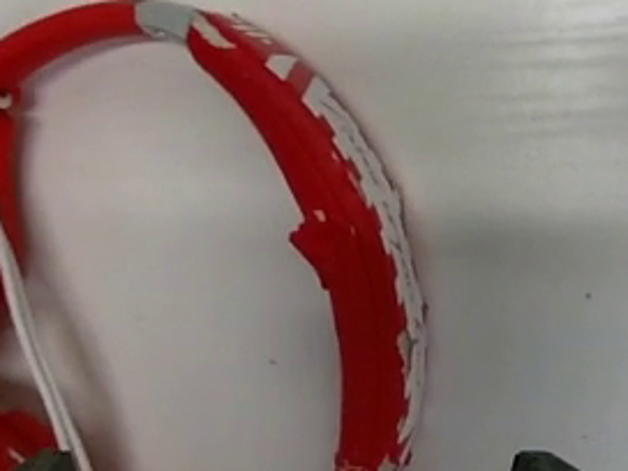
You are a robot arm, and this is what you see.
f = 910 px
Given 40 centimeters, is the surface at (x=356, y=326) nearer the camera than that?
yes
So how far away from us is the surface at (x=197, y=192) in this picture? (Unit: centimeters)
25.6 centimeters
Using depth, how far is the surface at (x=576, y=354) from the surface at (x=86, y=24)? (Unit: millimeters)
152 millimeters
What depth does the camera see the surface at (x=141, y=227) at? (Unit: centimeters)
26.4 centimeters
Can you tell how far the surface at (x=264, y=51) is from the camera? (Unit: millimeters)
219 millimeters
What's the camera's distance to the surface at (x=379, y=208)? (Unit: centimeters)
21.6 centimeters
